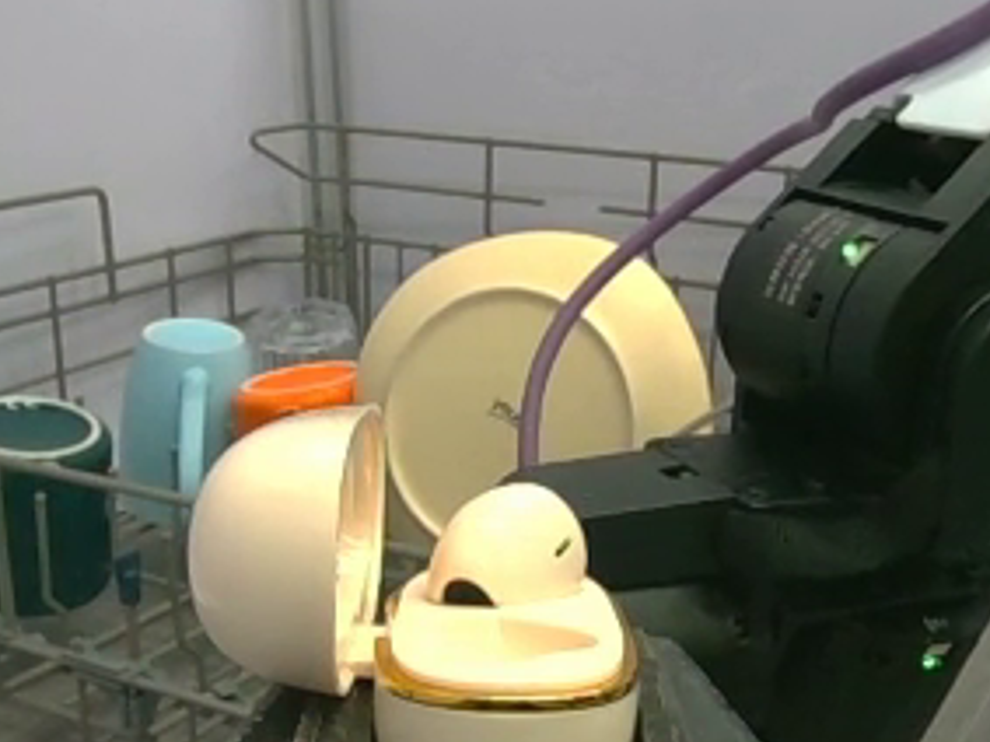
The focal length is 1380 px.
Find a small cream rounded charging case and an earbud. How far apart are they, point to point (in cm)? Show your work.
Small cream rounded charging case: pixel (505, 680), depth ≈ 11.5 cm
Earbud: pixel (512, 547), depth ≈ 13.0 cm
Gap in the image plane ≈ 1.1 cm
Depth gap = 13.0 - 11.5 = 1.5 cm
Straight-line distance = √(gap in the image plane² + depth gap²) = √(1.1² + 1.5²) = 1.9 cm
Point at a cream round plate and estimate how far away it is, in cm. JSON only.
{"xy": [449, 348], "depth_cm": 68.3}
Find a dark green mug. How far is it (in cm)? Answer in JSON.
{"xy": [54, 530], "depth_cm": 66.5}
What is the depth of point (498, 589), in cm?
12.7
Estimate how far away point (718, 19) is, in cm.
84.3
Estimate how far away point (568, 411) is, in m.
0.655
